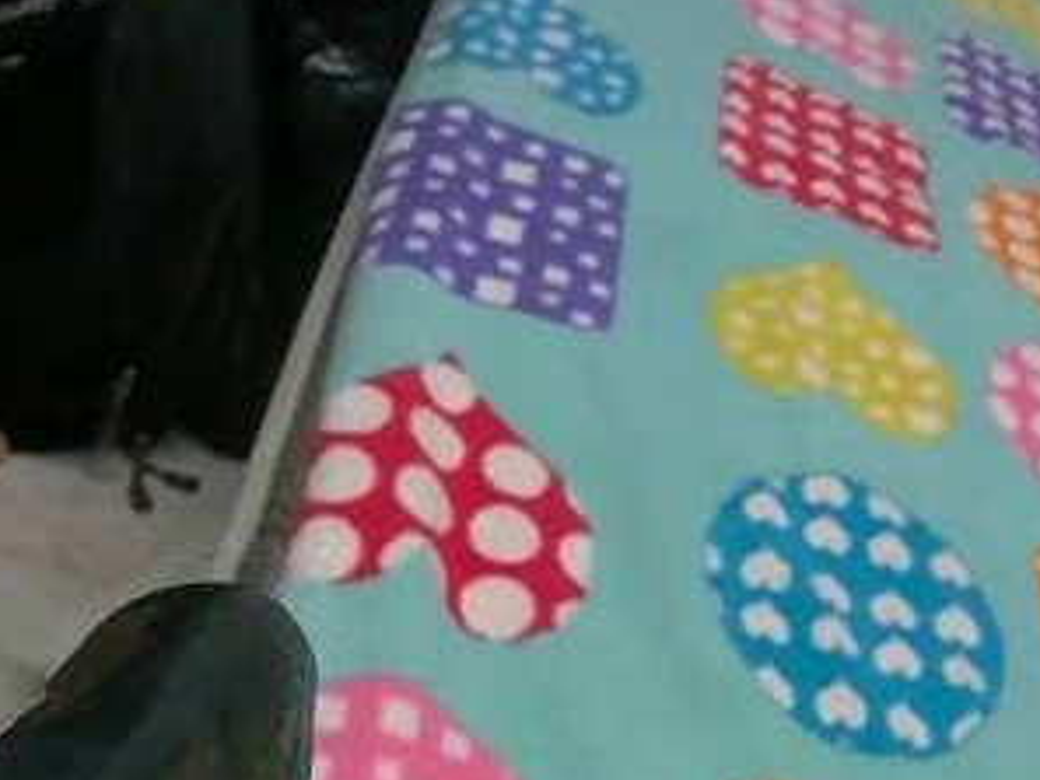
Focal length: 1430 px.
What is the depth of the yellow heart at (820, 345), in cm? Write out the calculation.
Actual size ≈ 11.2 cm
Endpoints: (750, 275), (914, 439)
Size in the image = √((914 − 750)² + (439 − 275)²) = 232 px
Depth = focal length × actual size ÷ size in the image = 1430 × 11.2 ÷ 232 = 69.0 cm
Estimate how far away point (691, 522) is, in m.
0.551
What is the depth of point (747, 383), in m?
0.626
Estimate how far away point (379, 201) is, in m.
0.618
